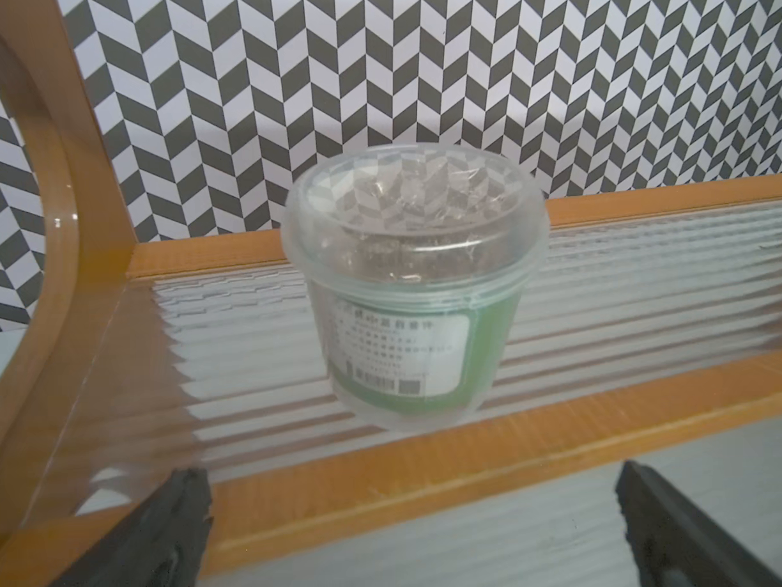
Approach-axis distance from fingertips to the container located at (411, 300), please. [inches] 0.9
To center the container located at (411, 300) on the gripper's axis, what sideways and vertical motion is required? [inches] right 0.2, up 1.1
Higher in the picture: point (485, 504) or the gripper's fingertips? The gripper's fingertips.
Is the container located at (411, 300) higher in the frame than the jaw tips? Yep.
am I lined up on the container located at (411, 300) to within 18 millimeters Nope.
